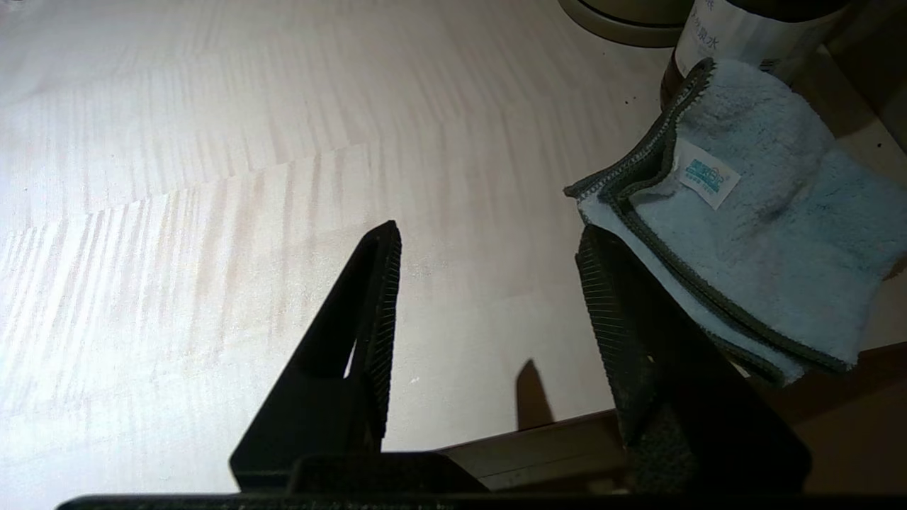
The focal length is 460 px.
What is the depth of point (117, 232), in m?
0.32
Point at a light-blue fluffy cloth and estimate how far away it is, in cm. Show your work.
Position in the image: (773, 263)
Opposite edges: (656, 122), (867, 319)
Size in pixels = sqrt((867 - 656)**2 + (319 - 122)**2) = 289 px
Physical size ~ 13.7 cm
Depth = focal length * physical size / size in pixels = 460 * 13.7 / 289 = 21.8 cm
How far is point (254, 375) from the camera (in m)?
0.27
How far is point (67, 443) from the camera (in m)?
0.26
